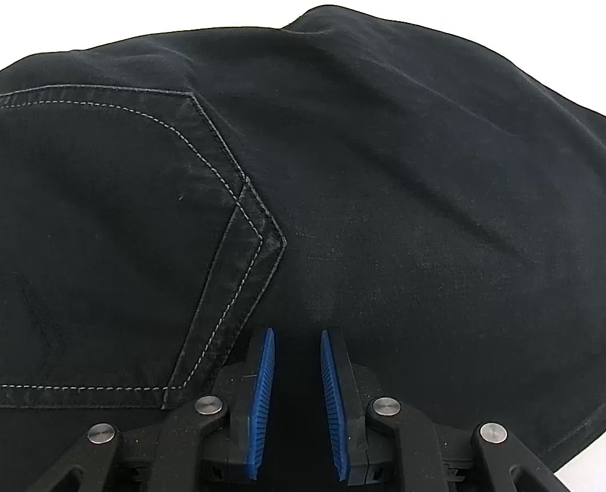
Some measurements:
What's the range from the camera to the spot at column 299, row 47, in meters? Approximately 0.150 meters
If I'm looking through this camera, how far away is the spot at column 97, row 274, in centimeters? Approximately 11.3 centimeters
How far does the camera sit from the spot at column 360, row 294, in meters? Approximately 0.129 meters
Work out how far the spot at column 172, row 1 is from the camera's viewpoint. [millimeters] Approximately 216 millimeters
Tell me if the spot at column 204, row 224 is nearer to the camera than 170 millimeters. Yes
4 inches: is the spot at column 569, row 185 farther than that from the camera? Yes
